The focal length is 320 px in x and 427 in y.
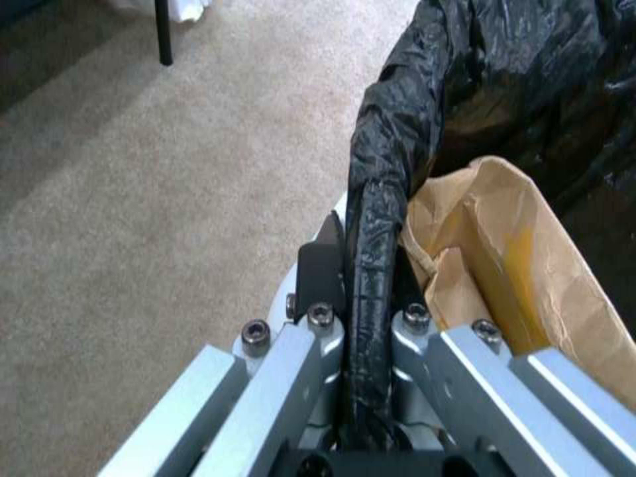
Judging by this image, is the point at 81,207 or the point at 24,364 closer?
the point at 24,364

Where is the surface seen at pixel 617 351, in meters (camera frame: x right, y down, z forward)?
(0.109, 0.032, 0.118)

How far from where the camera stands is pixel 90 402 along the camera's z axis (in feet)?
1.275

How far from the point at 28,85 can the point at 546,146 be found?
76.0cm

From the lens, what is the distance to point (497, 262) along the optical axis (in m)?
0.158

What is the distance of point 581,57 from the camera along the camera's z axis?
5.93 inches

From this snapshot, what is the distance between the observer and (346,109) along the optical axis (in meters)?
0.772

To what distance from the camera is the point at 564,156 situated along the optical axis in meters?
0.175

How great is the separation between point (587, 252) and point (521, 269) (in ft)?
0.260

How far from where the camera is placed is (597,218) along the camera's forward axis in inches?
7.27

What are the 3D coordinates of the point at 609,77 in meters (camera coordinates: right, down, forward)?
(0.140, -0.057, 0.157)

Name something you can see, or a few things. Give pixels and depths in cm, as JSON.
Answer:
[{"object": "brown paper bag", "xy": [517, 265], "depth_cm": 14.9}, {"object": "trash bin", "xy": [379, 218], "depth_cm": 9.7}]

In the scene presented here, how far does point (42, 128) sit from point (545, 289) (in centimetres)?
69.8

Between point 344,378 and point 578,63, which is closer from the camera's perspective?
point 344,378

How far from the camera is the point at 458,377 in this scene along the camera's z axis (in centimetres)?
7.5

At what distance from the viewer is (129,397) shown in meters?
0.403

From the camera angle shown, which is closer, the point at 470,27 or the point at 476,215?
the point at 470,27

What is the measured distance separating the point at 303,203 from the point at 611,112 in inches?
18.90
